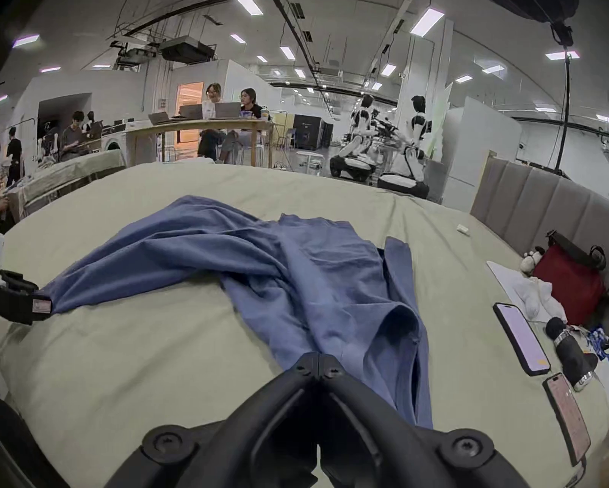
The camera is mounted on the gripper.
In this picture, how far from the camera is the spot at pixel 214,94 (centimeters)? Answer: Its depth is about 223.9 centimeters.
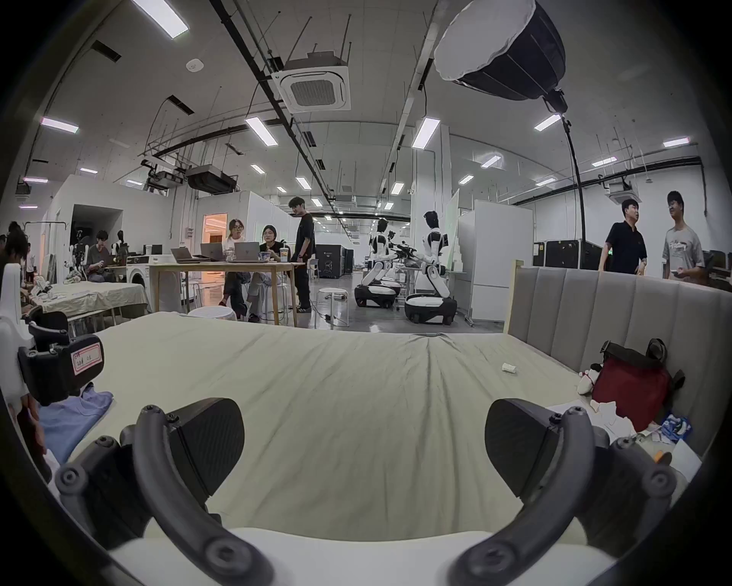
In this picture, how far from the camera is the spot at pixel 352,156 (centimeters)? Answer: Its depth is about 695.8 centimeters.
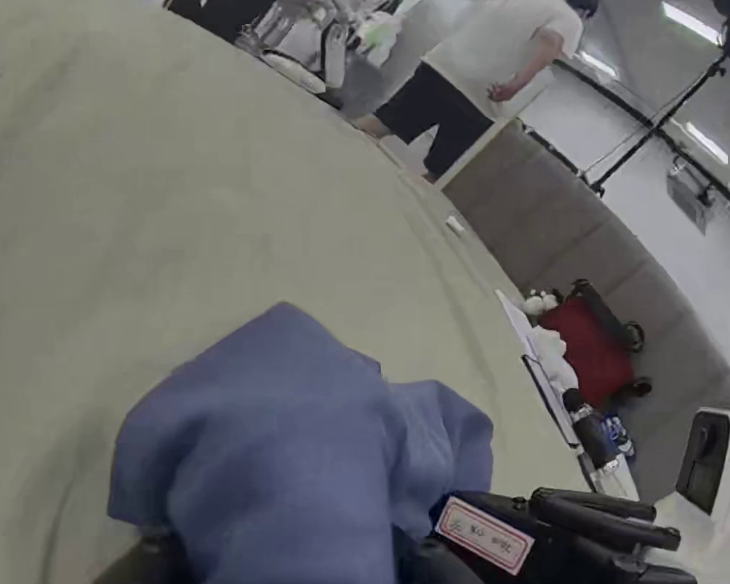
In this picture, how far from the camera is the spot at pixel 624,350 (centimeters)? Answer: Its depth is about 81.4 centimeters.
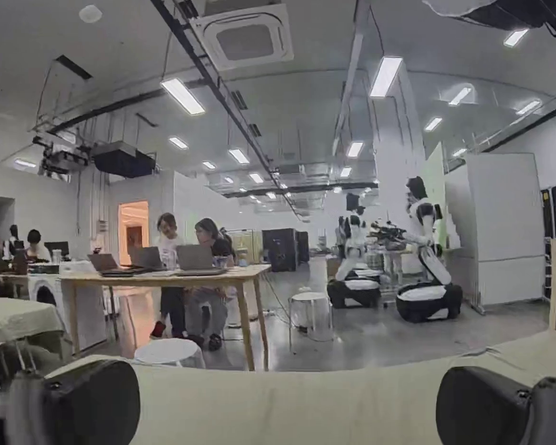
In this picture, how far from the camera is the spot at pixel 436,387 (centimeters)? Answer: Its depth is about 58.5 centimeters.
